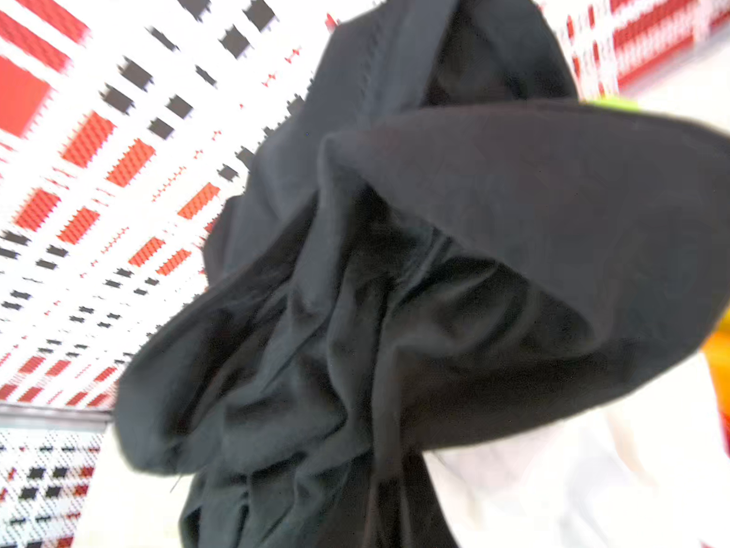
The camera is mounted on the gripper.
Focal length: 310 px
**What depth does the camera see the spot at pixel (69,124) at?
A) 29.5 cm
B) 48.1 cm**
A

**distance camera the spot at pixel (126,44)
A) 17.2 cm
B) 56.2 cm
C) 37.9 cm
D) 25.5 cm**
D

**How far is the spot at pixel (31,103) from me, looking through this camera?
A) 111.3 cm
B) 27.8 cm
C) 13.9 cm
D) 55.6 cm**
B

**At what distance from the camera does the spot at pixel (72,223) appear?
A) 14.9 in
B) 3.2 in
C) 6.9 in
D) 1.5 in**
A

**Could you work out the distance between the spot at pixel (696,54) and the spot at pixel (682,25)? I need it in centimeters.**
2.9 cm

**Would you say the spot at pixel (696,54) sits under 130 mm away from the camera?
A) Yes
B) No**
B

